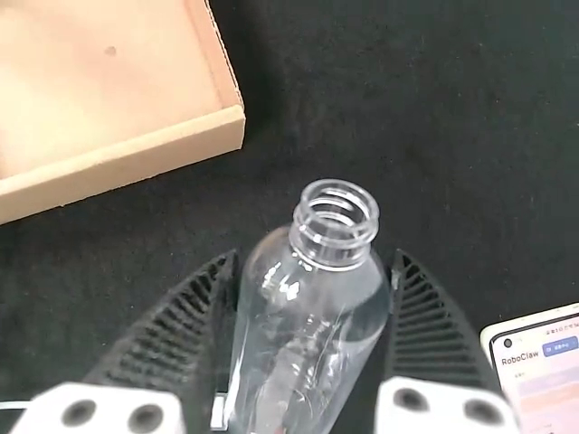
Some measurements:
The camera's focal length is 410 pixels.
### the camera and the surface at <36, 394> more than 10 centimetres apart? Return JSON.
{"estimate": true}

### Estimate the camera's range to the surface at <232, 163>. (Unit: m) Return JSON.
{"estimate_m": 0.235}

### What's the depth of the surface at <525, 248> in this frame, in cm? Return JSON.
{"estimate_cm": 25.1}

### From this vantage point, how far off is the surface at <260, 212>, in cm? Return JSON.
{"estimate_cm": 23.4}

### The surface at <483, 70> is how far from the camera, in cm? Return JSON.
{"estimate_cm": 25.8}

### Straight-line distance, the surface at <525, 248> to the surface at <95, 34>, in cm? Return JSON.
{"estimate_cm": 28.3}

